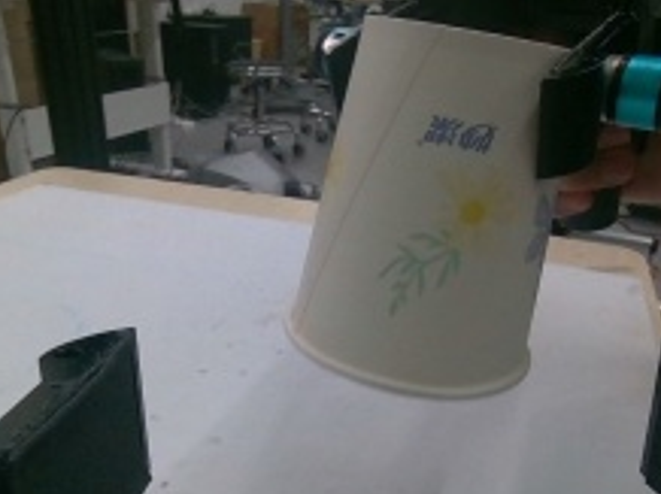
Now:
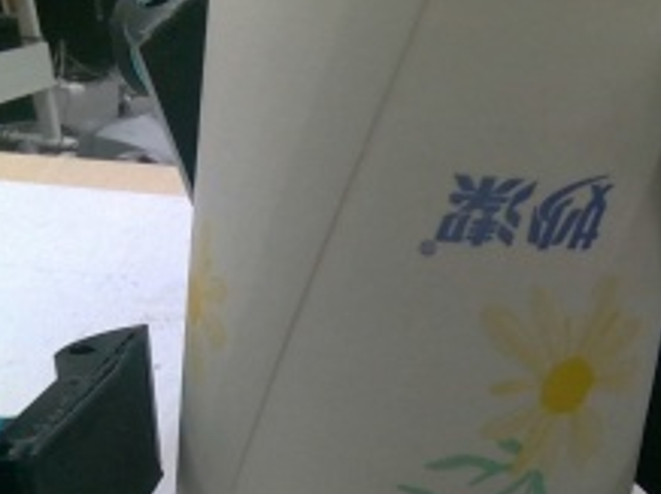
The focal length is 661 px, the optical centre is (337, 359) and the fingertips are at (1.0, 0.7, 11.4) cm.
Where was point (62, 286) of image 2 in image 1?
[203, 285]
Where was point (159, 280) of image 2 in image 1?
[279, 287]
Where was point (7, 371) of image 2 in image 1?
[164, 344]
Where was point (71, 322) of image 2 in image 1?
[211, 314]
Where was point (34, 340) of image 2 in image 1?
[183, 325]
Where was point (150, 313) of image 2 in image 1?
[273, 312]
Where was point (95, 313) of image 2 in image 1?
[230, 309]
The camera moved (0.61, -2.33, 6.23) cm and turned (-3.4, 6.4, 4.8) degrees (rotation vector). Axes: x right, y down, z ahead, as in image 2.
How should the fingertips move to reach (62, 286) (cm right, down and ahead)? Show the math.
Same point in image 1: (203, 285)
Lens distortion: small
Corrected for the turn = (203, 285) rotated by (3.4, -6.4, -4.8) degrees = (115, 257)
Shift in x = 115 − 62 = 53 px
Pixels from centre = 115 − 337 = -222 px
Depth = (focal length × move right − pixels from centre × move ahead) ÷ shift = (661 × 0.61 − (-222) × 6.23) ÷ 53 = (403.21 − (-1383.06)) ÷ 53 = 1786.27 ÷ 53 = 33.7 cm
Right of the camera ≈ -14.1 cm
Down from the camera ≈ -3.8 cm
From the fingertips = (right, down, depth) − fingertips = (-14.1, -3.8, 33.7) − (1.0, 0.7, 11.4) = (-15.1, -4.5, 22.3) cm
Would the fingertips close on that exact spot? no
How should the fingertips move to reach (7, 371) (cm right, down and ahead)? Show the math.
Same point in image 1: (164, 344)
Lens distortion: small
Corrected for the turn = (164, 344) rotated by (3.4, -6.4, -4.8) degrees = (80, 322)
Shift in x = 80 − 7 = 73 px
Pixels from centre = 80 − 337 = -257 px
Depth = (focal length × move right − pixels from centre × move ahead) ÷ shift = (661 × 0.61 − (-257) × 6.23) ÷ 73 = (403.21 − (-1601.11)) ÷ 73 = 2004.32 ÷ 73 = 27.5 cm
Right of the camera = (x − centre x) × depth ÷ focal length = (7 − 337) × 27.5 ÷ 661 = -13.7 cm
Down from the camera = (y − centre y) × depth ÷ focal length = (371 − 359) × 27.5 ÷ 661 = 0.5 cm
From the fingertips = (right, down, depth) − fingertips = (-13.7, 0.5, 27.5) − (1.0, 0.7, 11.4) = (-14.7, -0.2, 16.1) cm
Would the fingertips close on that exact spot? no
